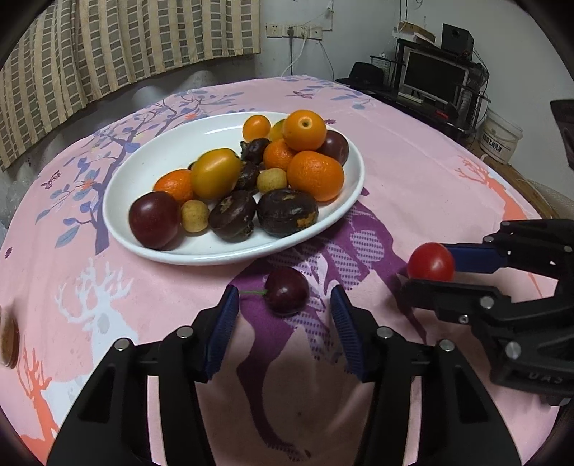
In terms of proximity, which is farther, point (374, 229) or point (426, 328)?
point (374, 229)

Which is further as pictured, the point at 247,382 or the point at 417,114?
the point at 417,114

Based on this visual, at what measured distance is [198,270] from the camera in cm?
14.5

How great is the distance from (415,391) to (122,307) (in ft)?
0.67

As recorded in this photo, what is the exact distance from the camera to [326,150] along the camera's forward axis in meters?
0.19

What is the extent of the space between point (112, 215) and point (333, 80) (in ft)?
4.53

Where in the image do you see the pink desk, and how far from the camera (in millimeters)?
(413, 179), 220 millimeters

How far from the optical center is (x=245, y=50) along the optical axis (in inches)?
27.17

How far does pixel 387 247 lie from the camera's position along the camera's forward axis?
160 mm

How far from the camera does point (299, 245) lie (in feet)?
0.53

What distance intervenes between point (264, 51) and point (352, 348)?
1.23m

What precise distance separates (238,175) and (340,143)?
4.02 inches

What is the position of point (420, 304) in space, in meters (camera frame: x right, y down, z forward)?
(0.072, 0.036, 0.096)

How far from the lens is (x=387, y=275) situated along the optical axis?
0.14 meters

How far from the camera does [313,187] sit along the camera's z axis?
15.9cm

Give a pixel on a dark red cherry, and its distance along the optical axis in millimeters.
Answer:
(287, 290), 115 millimeters

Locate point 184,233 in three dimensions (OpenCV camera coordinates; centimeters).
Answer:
(-7.7, -0.2, 16.0)

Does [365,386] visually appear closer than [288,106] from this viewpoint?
Yes

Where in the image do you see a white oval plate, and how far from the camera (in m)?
(172, 151), 0.242 m

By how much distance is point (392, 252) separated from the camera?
0.516ft
